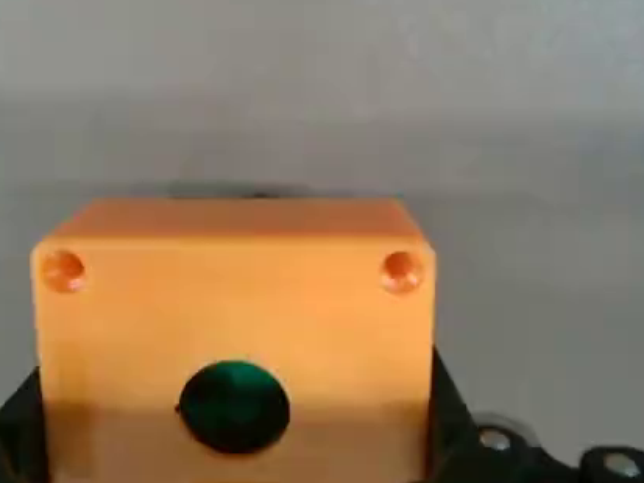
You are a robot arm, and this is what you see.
Under 0.06 meters from my fingertips to the green button?
Answer:
Yep
What's the spacing between the jaw tips and the orange button box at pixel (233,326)? (in metres)
Answer:
0.041 meters
